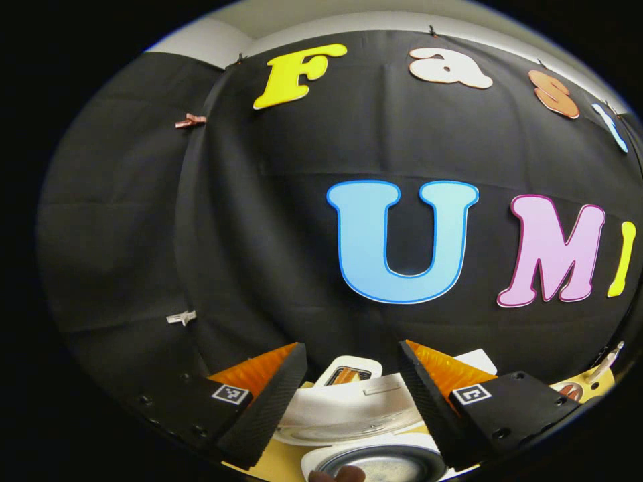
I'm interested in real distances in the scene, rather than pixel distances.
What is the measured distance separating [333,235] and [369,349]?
1.100 feet

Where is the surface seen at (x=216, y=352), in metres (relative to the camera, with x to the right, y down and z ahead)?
(-0.400, 0.451, 0.616)

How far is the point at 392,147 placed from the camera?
412 millimetres

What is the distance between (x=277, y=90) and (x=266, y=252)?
0.56 metres

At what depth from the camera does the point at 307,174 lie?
49.0 cm

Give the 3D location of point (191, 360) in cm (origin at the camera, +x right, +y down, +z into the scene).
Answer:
(-49.5, 47.9, 55.4)

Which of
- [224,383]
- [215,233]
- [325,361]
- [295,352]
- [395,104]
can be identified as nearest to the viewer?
[224,383]

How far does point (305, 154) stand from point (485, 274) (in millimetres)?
527

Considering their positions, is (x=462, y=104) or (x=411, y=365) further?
(x=462, y=104)

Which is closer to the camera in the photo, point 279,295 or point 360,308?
point 360,308

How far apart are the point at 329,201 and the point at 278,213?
137 mm

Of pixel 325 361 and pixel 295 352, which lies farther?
pixel 325 361

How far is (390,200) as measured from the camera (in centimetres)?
42.4

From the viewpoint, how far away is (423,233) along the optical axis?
405 millimetres

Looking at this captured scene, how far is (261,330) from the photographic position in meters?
0.58

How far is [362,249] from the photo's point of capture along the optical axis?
17.89 inches

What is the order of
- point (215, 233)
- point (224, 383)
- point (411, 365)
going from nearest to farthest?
point (224, 383) → point (411, 365) → point (215, 233)

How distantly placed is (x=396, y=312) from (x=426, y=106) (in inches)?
22.13

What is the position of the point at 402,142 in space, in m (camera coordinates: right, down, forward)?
(0.171, -0.251, 0.403)

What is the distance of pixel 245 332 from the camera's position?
595 mm

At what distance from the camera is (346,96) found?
1.438 ft

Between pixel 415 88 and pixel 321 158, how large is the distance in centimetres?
33.6

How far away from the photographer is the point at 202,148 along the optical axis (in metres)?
0.58
